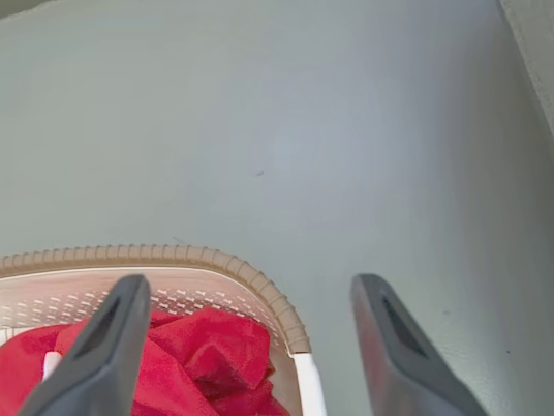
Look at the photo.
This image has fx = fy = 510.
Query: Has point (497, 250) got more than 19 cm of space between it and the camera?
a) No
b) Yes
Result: b
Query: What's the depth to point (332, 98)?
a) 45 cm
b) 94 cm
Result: a
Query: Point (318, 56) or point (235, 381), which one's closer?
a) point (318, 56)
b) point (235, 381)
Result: b
